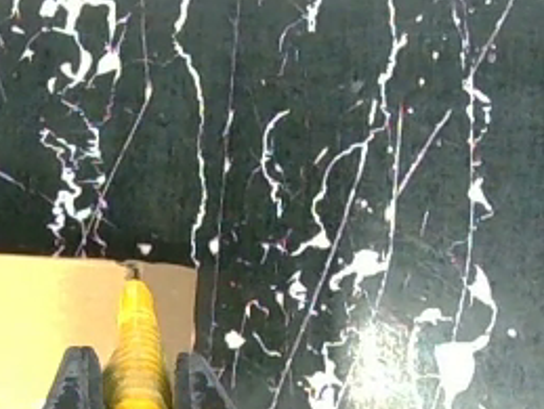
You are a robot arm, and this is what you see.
Depth reading at pixel x=190, y=145?
A: 31.7 cm
B: 124.8 cm
C: 16.0 cm
D: 62.9 cm

A

delta depth pixel x=120, y=256 vs pixel x=95, y=294?
A: 21.9 cm
B: 4.9 cm
C: 10.4 cm

C

Is pixel x=471, y=271 nearer than 40 cm to the camera or not?
A: No
B: Yes

B

Where along the depth axis is pixel x=179, y=196, counting from the camera?
A: 55.3 cm
B: 31.6 cm

B

Estimate the camera's range to pixel x=253, y=298.
A: 15.3 cm
B: 62.9 cm
C: 31.1 cm
D: 7.6 cm

C

Need depth of pixel x=337, y=51 from the camera.
A: 31.7 cm
B: 64.2 cm

A

Could you work out the distance between pixel x=253, y=298 and pixel x=471, y=271?
A: 7.9 cm
B: 14.2 cm

A

Work out how far pixel x=120, y=256 is from pixel x=337, y=51.
A: 17.6 cm
B: 11.2 cm

B

